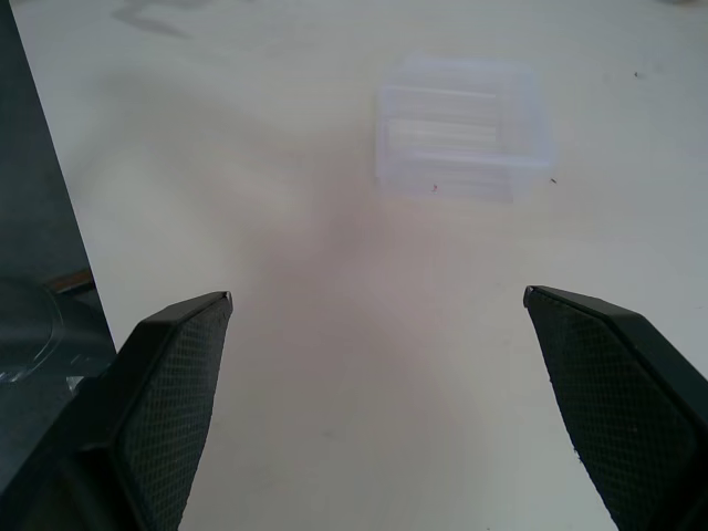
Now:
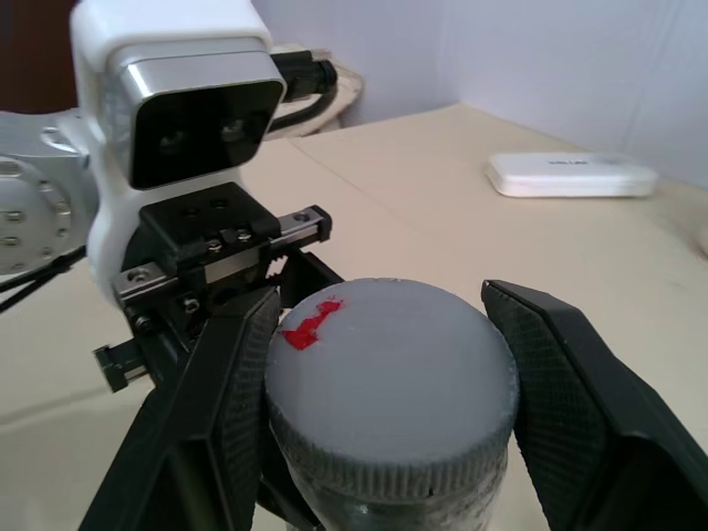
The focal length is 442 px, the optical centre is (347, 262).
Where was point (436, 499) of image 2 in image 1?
on the gripper
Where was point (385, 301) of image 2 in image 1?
out of view
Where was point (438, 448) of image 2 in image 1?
out of view
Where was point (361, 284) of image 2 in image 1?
out of view
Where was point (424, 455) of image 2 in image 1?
out of view
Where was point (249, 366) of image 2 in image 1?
on the gripper
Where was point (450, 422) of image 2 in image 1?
out of view
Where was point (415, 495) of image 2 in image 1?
out of view
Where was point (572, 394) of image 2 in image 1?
on the gripper
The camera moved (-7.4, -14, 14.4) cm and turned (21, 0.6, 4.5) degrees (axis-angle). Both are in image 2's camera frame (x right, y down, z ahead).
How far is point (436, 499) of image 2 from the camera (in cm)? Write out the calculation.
Same point in image 1: it moves with the camera, so can't triangulate
Depth: about 6.9 cm
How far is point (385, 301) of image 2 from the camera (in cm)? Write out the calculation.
Same point in image 1: out of view, so can't triangulate
Depth: about 9.6 cm
